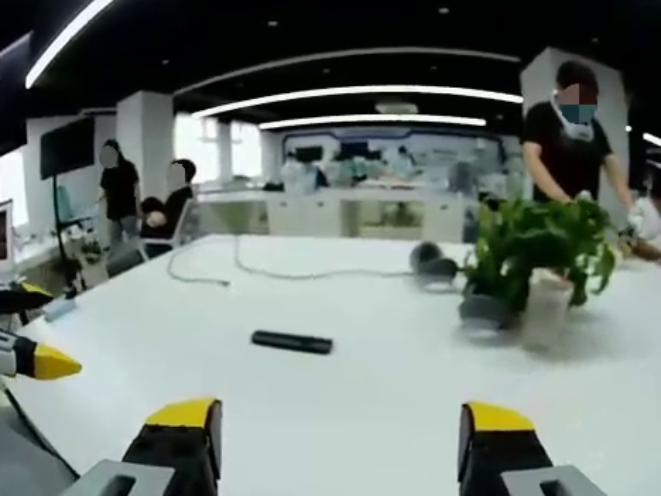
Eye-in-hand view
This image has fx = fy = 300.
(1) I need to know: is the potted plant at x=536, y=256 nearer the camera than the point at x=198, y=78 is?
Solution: Yes
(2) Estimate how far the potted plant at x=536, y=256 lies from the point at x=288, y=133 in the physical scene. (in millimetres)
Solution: Roughly 5313 millimetres in a straight line.
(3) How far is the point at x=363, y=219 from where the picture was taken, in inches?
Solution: It's roughly 148.4 inches from the lens.
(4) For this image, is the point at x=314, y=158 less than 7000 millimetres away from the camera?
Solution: Yes
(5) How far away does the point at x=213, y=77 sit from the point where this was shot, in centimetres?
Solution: Looks like 356.9 centimetres.
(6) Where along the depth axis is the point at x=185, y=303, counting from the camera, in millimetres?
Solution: About 672 millimetres from the camera.
